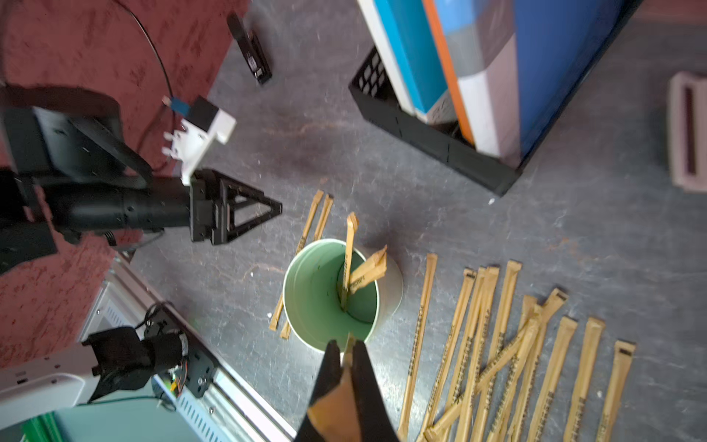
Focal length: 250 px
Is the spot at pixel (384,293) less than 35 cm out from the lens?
Yes.
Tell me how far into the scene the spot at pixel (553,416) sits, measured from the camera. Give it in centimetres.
Approx. 29.2 cm.
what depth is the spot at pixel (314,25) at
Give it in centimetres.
Approx. 52.6 cm.
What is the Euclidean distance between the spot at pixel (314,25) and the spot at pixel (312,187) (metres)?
Approx. 0.334 m.
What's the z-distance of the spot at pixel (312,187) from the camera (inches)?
Approx. 18.1 in.
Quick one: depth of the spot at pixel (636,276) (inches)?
Approx. 11.3 in.
